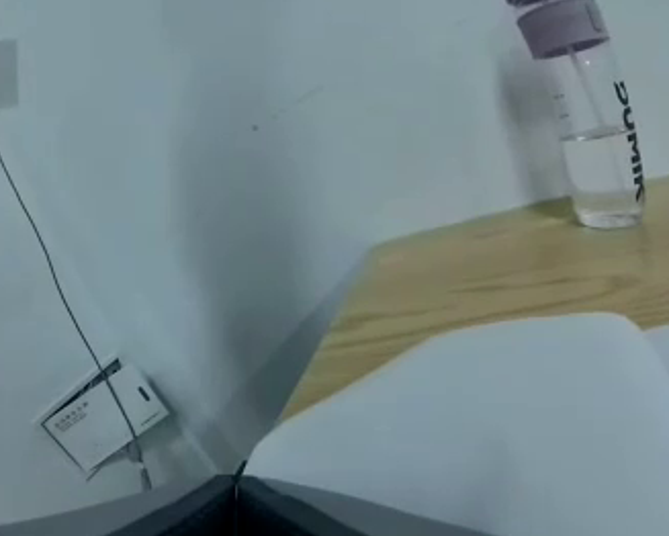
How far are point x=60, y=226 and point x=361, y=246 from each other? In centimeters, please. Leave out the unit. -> 80.7
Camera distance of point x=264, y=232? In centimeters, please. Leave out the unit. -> 55.5
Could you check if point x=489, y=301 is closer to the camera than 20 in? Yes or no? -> Yes
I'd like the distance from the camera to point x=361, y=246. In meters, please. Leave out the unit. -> 0.527
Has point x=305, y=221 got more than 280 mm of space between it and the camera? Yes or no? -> Yes
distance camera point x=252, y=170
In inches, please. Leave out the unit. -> 20.4
